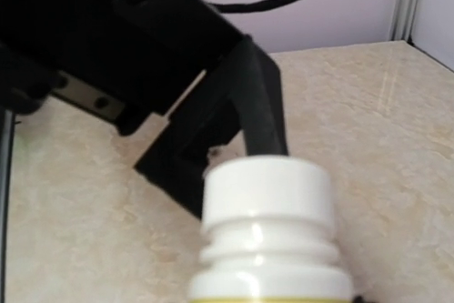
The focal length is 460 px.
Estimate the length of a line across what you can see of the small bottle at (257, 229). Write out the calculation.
True size ~ 2.7 cm
Edges: (202, 229), (335, 229)
Size in the image = 335 - 202 = 133 px
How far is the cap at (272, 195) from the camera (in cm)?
9.7
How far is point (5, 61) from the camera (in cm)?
13.2
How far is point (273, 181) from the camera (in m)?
0.089
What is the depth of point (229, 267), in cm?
8.1
